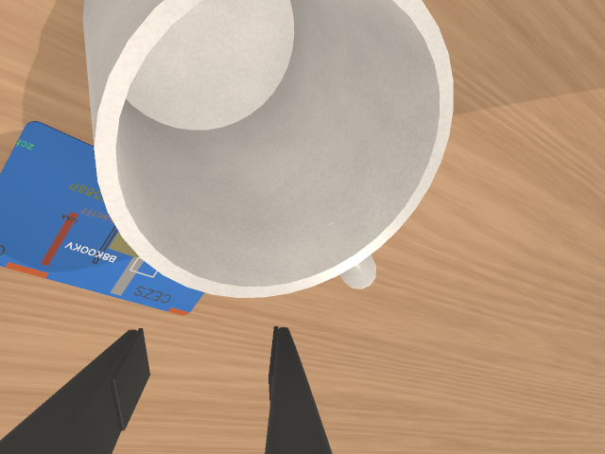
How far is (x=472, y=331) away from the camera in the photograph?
30.5 centimetres

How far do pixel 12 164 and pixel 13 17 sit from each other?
0.043m

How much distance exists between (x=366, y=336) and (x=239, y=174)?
0.156 m

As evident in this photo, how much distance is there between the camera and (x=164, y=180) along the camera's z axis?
12.1 cm

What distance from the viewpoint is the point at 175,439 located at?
0.257m

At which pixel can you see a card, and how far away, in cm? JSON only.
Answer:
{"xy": [73, 224], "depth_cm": 17.0}

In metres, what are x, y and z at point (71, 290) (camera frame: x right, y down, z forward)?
(-0.087, 0.024, 0.185)

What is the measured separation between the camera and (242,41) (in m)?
0.153

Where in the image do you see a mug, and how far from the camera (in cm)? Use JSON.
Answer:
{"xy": [265, 133], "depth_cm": 15.5}

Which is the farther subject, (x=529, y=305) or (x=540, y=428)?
(x=540, y=428)

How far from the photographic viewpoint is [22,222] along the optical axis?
16.3 centimetres

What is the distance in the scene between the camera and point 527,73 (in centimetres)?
20.6

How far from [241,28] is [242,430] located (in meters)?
0.214

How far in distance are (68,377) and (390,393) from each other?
0.190 m

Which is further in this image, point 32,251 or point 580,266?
point 580,266

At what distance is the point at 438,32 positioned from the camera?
84 millimetres

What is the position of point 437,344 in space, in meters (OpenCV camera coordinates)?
(0.081, 0.071, 0.299)

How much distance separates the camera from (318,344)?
0.257 metres

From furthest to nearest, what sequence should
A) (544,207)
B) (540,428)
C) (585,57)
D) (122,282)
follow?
(540,428)
(544,207)
(585,57)
(122,282)
